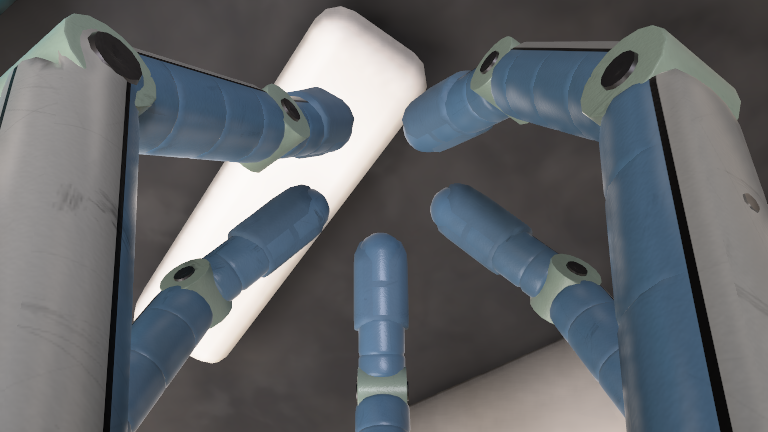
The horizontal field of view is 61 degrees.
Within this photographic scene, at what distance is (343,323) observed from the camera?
305 mm

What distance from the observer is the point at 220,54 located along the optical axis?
24.2cm

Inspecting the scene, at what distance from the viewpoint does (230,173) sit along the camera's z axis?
0.776 ft

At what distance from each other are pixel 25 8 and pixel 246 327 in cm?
14.5

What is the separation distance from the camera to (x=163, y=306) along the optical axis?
0.143 m

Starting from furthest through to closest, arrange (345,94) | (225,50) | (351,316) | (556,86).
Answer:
(351,316) > (225,50) > (345,94) > (556,86)

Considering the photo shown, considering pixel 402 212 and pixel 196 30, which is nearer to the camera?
pixel 196 30

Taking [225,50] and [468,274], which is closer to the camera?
[225,50]

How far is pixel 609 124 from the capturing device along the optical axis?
0.077 metres

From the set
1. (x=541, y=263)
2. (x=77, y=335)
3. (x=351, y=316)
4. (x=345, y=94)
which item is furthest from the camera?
(x=351, y=316)

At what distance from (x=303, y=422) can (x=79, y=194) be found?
297 mm

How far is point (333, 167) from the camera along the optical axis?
232 millimetres

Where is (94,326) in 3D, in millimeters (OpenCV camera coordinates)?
(-24, 9, 53)

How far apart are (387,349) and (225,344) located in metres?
0.127

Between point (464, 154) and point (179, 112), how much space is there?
0.594ft

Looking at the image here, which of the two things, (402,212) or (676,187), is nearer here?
(676,187)

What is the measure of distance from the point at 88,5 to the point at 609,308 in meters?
0.203

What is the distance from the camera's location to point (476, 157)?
0.262 m

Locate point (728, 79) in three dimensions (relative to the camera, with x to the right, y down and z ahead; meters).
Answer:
(0.129, -0.051, 0.246)

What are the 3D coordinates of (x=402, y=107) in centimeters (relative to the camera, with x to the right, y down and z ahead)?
(0.6, -3.7, 22.1)

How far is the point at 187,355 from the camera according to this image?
0.467ft

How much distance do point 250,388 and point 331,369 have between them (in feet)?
0.140

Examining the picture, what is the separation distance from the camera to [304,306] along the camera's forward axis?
30.0 centimetres
